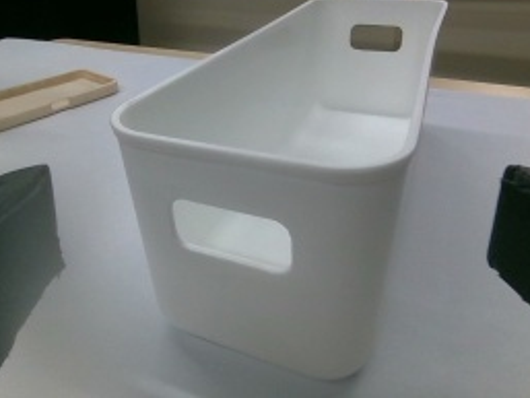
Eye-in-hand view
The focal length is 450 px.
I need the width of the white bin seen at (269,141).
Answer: Approximately 87 millimeters
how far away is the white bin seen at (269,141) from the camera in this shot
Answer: Approximately 300 millimeters
